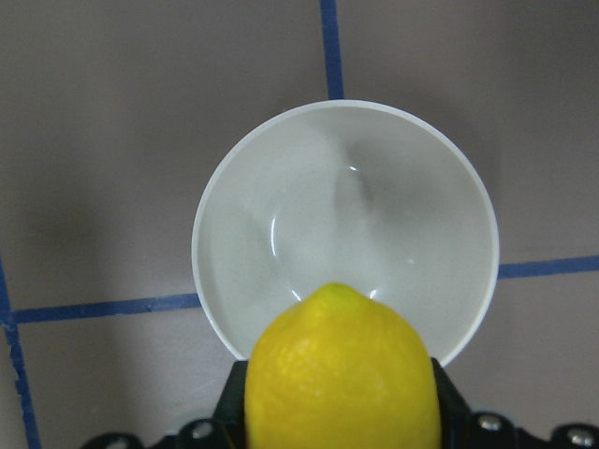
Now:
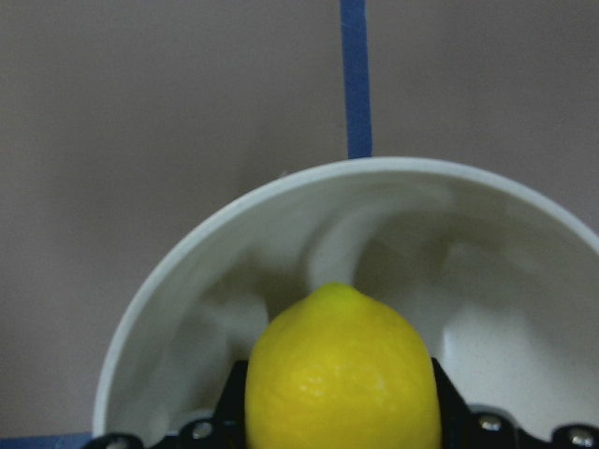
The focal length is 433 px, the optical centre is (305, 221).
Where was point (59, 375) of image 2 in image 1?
[150, 257]
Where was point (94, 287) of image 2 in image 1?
[172, 199]
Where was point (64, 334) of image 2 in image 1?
[153, 230]
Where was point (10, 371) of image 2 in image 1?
[119, 255]
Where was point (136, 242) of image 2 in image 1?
[197, 170]
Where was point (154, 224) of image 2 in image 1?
[208, 157]
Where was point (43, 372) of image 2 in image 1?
[140, 255]
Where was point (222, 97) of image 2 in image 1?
[249, 75]
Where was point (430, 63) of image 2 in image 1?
[380, 49]
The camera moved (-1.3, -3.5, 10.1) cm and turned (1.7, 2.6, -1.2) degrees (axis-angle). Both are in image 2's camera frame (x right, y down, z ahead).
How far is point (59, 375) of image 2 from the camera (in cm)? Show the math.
Same point in image 1: (150, 257)
Lens distortion: small
Corrected for the turn = (150, 257) rotated by (-1.7, -2.6, 1.2) degrees = (126, 267)
Shift in y = 267 - 375 = -108 px
Pixels from centre = 267 - 221 = 46 px
Depth = (focal length * move down - pixels from centre * move ahead) / shift = (433 * (-3.5) - 46 * 10.1) / (-108) = (-1515.5 - 464.6) / (-108) = -1980.1 / (-108) = 18.3 cm
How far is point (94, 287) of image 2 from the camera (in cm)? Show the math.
Same point in image 1: (172, 199)
Lens distortion: small
Corrected for the turn = (172, 199) rotated by (-1.7, -2.6, 1.2) degrees = (151, 209)
Shift in y = 209 - 287 = -78 px
Pixels from centre = 209 - 221 = -12 px
Depth = (focal length * move down - pixels from centre * move ahead) / shift = (433 * (-3.5) - (-12) * 10.1) / (-78) = (-1515.5 - (-121.2)) / (-78) = -1394.3 / (-78) = 17.9 cm
